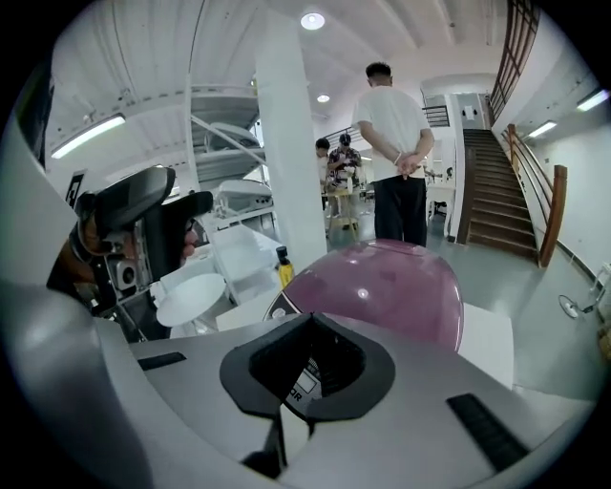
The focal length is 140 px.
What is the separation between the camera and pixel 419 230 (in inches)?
32.99

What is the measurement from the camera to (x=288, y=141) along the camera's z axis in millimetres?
706

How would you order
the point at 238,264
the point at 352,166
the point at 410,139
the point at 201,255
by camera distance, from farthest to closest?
1. the point at 352,166
2. the point at 201,255
3. the point at 238,264
4. the point at 410,139

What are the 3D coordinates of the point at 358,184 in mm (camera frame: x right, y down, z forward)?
(718, -922, 2113)

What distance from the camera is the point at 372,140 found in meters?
0.678

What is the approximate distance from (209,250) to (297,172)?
1.359 meters

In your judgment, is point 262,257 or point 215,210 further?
point 262,257

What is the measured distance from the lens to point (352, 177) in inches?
73.28

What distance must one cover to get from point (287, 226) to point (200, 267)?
3.573ft

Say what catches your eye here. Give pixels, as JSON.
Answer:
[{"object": "purple lid", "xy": [382, 287]}]

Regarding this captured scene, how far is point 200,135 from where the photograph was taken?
944mm

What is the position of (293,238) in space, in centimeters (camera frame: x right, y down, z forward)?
(-12.0, -3.3, 89.9)

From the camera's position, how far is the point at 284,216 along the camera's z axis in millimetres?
872

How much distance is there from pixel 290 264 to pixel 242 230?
1.960 meters

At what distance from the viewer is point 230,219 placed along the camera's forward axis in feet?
2.710

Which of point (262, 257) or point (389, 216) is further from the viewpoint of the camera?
point (262, 257)

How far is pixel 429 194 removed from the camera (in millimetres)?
1802

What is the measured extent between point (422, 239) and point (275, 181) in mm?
1045
